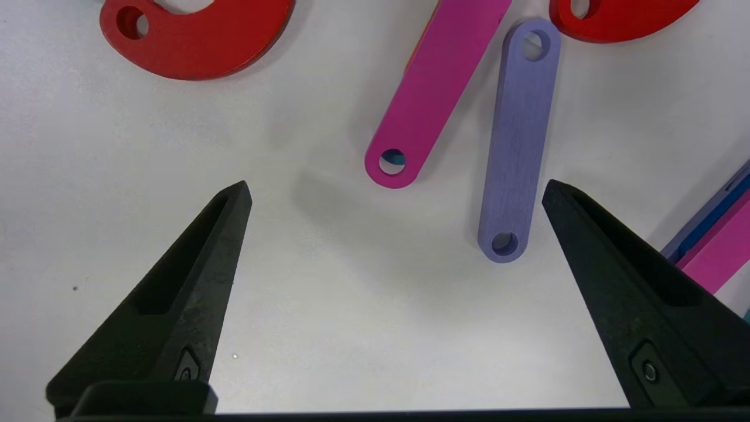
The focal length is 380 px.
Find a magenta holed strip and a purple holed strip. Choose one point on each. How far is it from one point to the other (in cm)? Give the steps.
Magenta holed strip: at (433, 88), depth ≈ 12.7 cm
Purple holed strip: at (518, 141), depth ≈ 13.6 cm
Gap in the image plane ≈ 3.6 cm
Depth gap = 13.6 − 12.7 = 0.9 cm
Distance = √(gap in the image plane² + depth gap²) = √(3.6² + 0.9²) = 3.7 cm
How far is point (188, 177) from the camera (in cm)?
14.2
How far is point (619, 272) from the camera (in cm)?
8.4
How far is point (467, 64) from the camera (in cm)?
12.5
